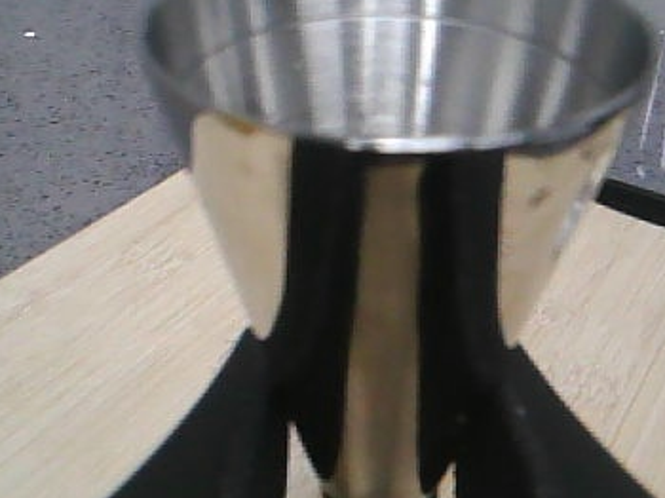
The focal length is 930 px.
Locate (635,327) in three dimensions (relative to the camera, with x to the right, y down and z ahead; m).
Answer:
(0.083, 0.021, 0.258)

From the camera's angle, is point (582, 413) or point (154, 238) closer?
point (582, 413)

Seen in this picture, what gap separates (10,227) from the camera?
1.044ft

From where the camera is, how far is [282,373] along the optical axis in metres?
0.096

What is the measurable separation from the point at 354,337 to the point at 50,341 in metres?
0.179

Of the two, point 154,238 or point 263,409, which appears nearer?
point 263,409

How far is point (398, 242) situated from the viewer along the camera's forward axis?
0.242 ft

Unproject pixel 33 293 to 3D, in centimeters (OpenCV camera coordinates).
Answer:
(-8.0, 1.1, 26.0)

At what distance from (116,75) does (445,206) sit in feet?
1.216

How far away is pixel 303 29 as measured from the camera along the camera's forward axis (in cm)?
10.2

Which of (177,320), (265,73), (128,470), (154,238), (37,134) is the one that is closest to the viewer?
(265,73)

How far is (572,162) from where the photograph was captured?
2.88 inches

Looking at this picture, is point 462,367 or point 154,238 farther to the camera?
point 154,238

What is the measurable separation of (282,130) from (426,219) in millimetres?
13

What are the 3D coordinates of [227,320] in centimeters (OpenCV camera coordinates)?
(-2.8, 1.9, 25.6)

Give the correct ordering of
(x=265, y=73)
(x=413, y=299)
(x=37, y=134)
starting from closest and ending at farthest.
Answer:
1. (x=413, y=299)
2. (x=265, y=73)
3. (x=37, y=134)

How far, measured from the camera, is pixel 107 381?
0.775 feet

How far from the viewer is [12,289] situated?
0.261 meters

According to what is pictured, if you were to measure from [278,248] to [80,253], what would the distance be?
0.684ft

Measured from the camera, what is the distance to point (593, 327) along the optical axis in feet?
0.846

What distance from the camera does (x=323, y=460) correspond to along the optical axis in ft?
0.339

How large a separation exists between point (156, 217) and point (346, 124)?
192mm
